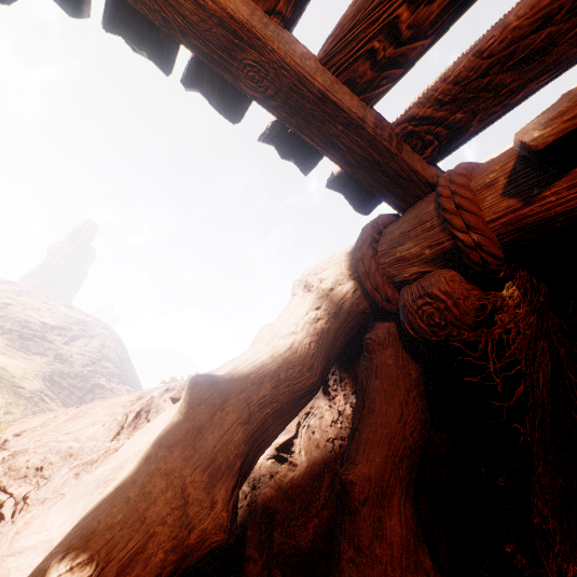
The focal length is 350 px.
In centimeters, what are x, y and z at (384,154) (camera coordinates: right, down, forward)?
(46, -64, 157)

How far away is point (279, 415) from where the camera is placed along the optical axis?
1.51 m

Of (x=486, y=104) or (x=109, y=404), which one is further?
(x=109, y=404)

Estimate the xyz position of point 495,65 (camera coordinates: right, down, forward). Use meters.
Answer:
(0.79, -0.85, 1.22)

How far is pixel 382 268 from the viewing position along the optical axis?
68.3 inches

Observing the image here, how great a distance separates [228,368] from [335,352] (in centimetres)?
56

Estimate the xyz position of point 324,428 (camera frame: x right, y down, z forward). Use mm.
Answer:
(214, 796, 2019)

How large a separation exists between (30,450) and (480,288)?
4.11m

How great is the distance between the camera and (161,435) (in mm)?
1345

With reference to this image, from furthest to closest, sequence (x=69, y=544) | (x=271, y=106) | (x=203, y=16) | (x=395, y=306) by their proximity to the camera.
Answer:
(x=395, y=306) > (x=271, y=106) > (x=203, y=16) > (x=69, y=544)

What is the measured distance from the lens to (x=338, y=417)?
6.83ft

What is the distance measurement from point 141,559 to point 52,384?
57646mm

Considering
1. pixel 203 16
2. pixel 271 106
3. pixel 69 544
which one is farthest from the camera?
pixel 271 106

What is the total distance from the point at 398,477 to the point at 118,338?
3387 inches

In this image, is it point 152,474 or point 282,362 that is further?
point 282,362

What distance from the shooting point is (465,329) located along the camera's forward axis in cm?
143

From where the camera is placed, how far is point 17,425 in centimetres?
410

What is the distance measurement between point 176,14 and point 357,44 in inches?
28.7

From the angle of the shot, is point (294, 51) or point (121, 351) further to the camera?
point (121, 351)

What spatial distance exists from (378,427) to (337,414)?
19.1 inches

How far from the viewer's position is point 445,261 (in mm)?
1480

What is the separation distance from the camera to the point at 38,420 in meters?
4.26

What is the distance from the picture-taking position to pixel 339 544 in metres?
1.48
